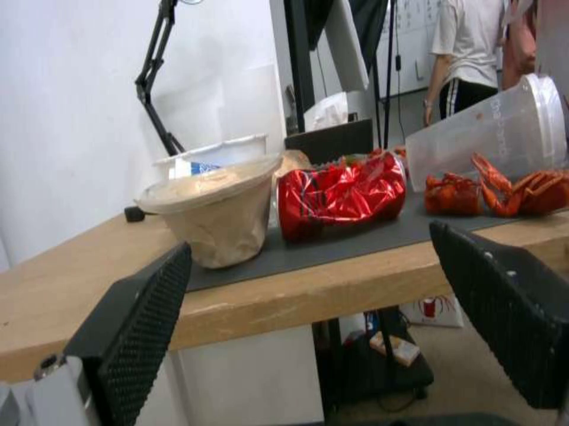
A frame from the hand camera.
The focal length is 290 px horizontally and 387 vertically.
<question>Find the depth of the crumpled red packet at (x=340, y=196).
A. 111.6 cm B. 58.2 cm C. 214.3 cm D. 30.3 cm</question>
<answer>D.</answer>
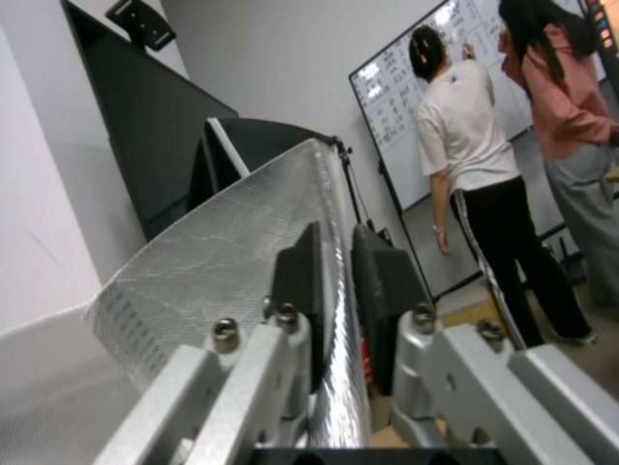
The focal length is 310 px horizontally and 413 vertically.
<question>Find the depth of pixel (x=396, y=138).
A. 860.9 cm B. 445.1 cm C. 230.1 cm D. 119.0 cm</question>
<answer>C.</answer>
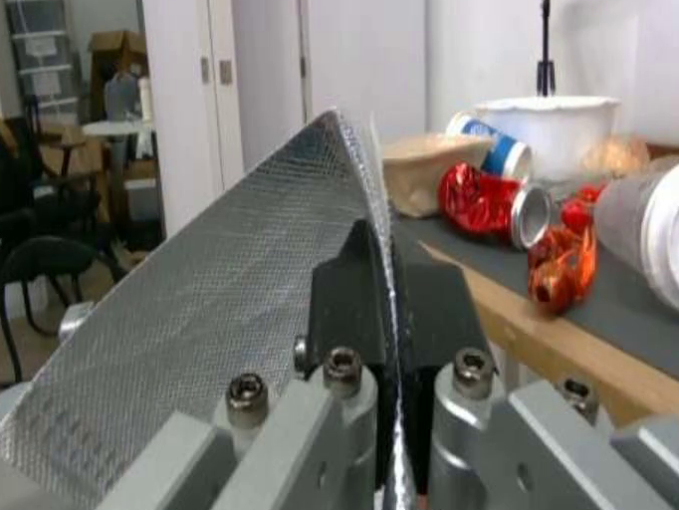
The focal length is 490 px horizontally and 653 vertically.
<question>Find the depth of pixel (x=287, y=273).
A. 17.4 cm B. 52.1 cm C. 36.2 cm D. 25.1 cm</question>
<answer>A.</answer>
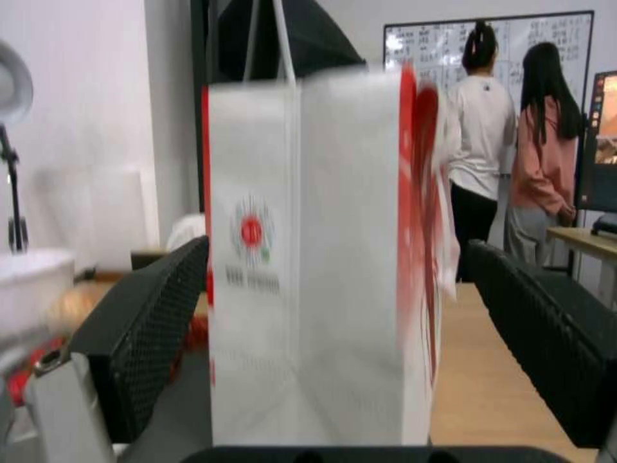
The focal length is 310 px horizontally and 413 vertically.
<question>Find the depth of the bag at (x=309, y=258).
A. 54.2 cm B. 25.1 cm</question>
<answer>B.</answer>
